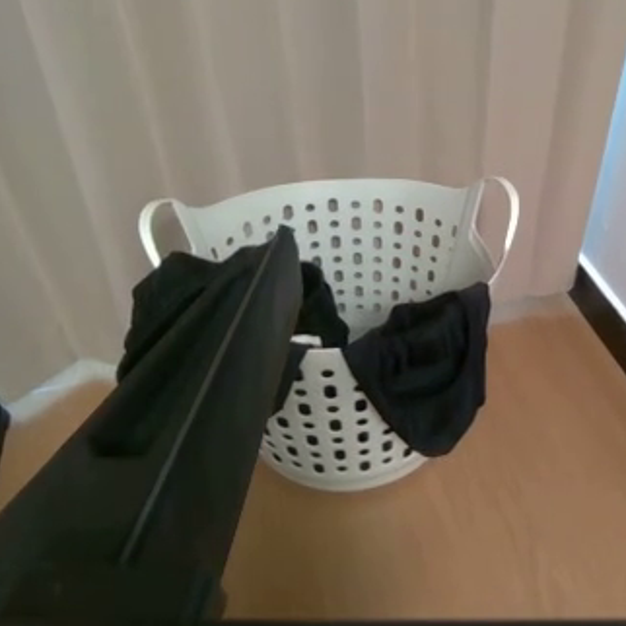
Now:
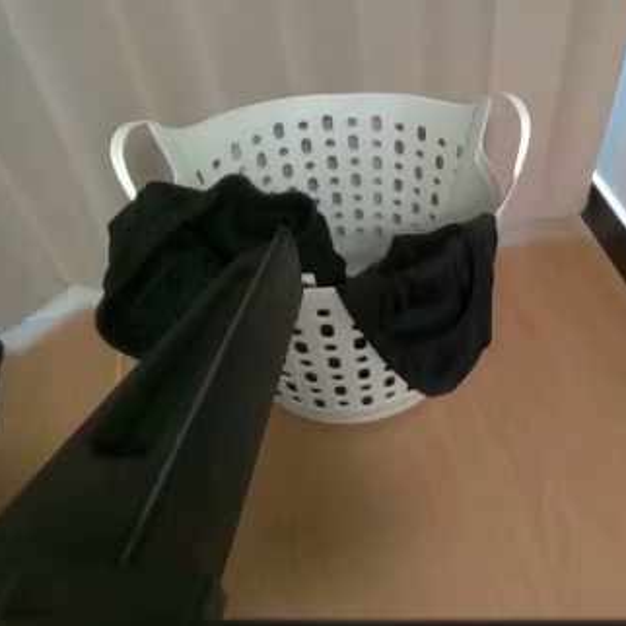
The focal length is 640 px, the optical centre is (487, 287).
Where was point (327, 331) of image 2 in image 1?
[330, 392]
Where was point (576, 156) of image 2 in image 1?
[562, 239]
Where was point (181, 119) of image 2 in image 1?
[201, 200]
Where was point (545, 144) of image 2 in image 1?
[533, 229]
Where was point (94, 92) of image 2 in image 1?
[123, 175]
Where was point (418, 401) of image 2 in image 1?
[415, 468]
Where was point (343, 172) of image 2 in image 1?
[345, 251]
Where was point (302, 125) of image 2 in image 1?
[309, 207]
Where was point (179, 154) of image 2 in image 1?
[197, 231]
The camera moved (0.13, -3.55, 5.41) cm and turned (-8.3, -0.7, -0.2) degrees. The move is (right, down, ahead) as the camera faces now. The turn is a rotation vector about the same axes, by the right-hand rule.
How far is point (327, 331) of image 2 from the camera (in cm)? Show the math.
In image 1: (330, 392)
Lens distortion: small
Without the rotation = (330, 392) rotated by (8.3, 0.7, 0.2) degrees = (340, 298)
Disparity in y = 298 - 331 = -33 px
Pixels from centre = 298 - 287 = 11 px
Depth = (focal length * move down - pixels from centre * move ahead) / disparity = (640 * (-3.55) - 11 * 5.41) / (-33) = (-2272 - 59.51) / (-33) = -2331.51 / (-33) = 70.7 cm
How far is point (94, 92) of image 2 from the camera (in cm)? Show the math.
In image 1: (123, 175)
Lens distortion: too large to triangulate
Estimated depth: about 77.0 cm
